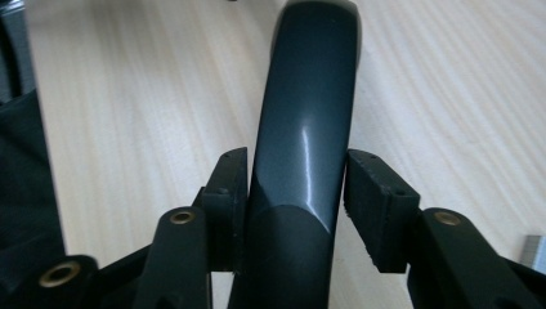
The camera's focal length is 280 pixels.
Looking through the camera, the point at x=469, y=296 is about 1.8 inches away.
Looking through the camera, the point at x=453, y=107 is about 7.3 inches away.
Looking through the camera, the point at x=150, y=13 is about 8.8 inches away.
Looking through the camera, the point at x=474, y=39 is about 7.8 inches away.
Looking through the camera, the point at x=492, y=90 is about 7.4 inches away.
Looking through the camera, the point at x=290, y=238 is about 3.3 inches away.
